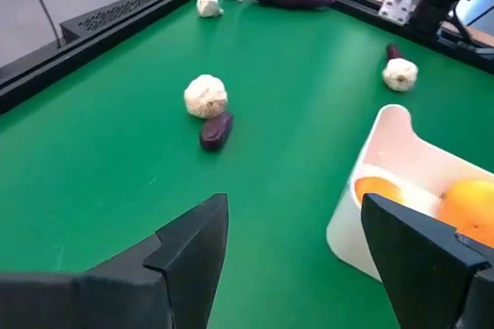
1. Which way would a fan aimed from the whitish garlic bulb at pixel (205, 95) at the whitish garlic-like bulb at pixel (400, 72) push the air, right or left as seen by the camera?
Right
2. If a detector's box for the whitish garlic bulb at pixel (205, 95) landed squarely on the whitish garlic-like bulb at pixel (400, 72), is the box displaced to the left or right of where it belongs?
Right
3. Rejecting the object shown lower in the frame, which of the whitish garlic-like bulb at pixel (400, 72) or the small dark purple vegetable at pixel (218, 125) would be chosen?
The whitish garlic-like bulb
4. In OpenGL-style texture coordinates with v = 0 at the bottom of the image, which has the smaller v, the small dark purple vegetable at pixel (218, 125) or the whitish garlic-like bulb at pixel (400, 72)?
The small dark purple vegetable
